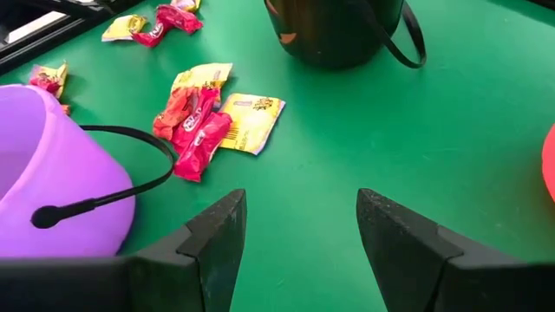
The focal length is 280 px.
Grasp planning: width of the red sweet seen at 195,157? Use millimeters. Digits only. 26
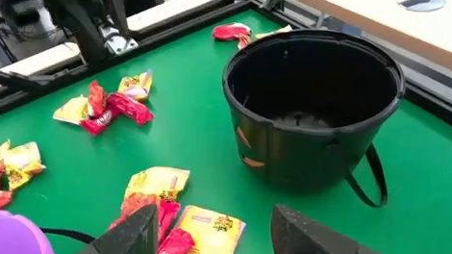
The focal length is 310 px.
Grasp planning: width of the black bucket? Use millimeters. Digits only. 141
